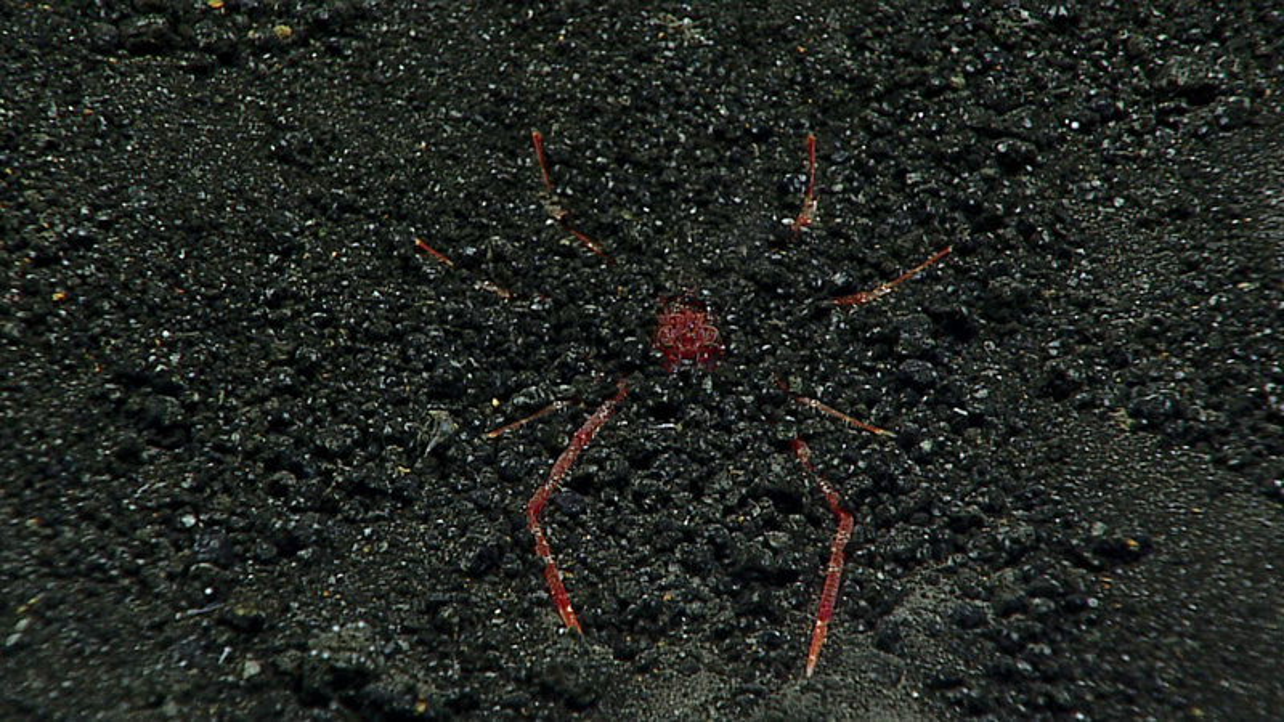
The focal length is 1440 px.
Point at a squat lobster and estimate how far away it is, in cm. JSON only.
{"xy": [690, 352], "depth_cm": 37.9}
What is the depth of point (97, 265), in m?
0.383
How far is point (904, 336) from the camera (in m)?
0.381
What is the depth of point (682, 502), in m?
0.364
